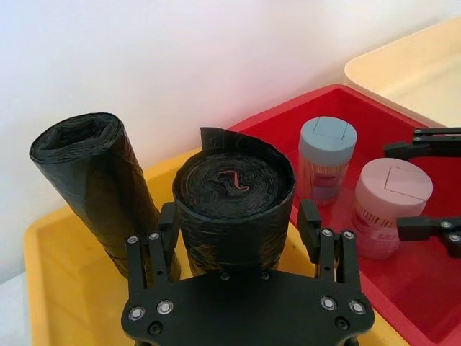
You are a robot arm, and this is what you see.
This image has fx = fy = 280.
Report the depth value at the garbage bag seen at 233,194.
A) 200 millimetres
B) 108 millimetres
B
Any idea how wide the garbage bag seen at 233,194 is?
A) 25 millimetres
B) 44 millimetres
B
distance the garbage bag seen at 233,194 and the yellow bin seen at 43,248
A) 190 millimetres
B) 109 millimetres
A
